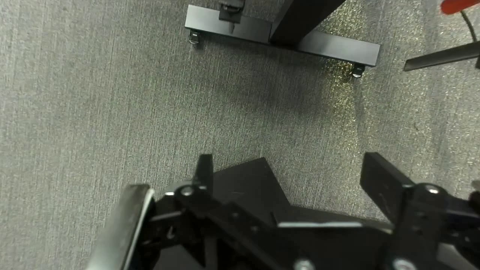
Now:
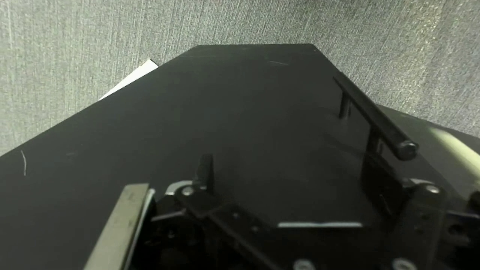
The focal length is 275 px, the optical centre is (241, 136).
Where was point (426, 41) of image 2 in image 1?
[354, 155]
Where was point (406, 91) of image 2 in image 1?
[352, 195]
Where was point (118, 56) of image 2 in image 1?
[100, 199]
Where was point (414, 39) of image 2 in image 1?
[344, 155]
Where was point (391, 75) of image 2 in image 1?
[336, 184]
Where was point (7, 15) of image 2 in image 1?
out of view
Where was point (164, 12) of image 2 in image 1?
[142, 159]
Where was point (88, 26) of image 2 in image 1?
[73, 178]
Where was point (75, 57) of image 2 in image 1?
[59, 205]
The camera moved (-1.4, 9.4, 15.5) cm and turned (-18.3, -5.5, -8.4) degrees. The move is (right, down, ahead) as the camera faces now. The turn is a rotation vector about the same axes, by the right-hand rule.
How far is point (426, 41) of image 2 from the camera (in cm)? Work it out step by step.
In image 1: (354, 155)
Lens distortion: small
With the camera's turn undone = (354, 155) rotated by (18.3, 5.5, 8.4) degrees = (391, 85)
Shift in y = 85 - 41 = 44 px
Pixels from centre = 85 - 136 = -51 px
Depth = (focal length * move down - pixels from centre * move ahead) / shift = (275 * 9.4 - (-51) * 15.5) / 44 = (2585 - (-790.5)) / 44 = 3375.5 / 44 = 76.7 cm
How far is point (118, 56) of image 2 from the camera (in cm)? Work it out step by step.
In image 1: (100, 199)
Lens distortion: small
With the camera's turn undone = (100, 199) rotated by (18.3, 5.5, 8.4) degrees = (132, 91)
Shift in y = 91 - 56 = 35 px
Pixels from centre = 91 - 136 = -45 px
Depth = (focal length * move down - pixels from centre * move ahead) / shift = (275 * 9.4 - (-45) * 15.5) / 35 = (2585 - (-697.5)) / 35 = 3282.5 / 35 = 93.8 cm
